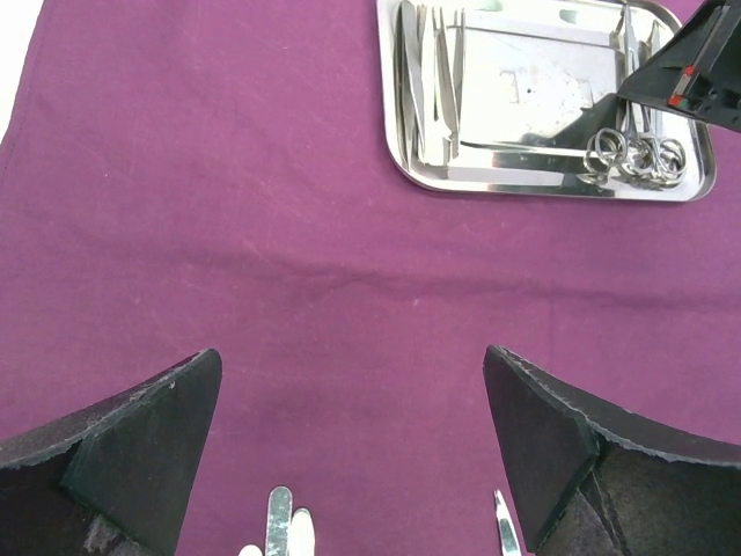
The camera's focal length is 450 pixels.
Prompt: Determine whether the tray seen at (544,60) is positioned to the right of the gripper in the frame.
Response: Yes

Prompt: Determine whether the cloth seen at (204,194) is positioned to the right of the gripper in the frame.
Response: No

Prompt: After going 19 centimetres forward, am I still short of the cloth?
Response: No

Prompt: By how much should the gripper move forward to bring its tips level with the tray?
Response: 25 centimetres

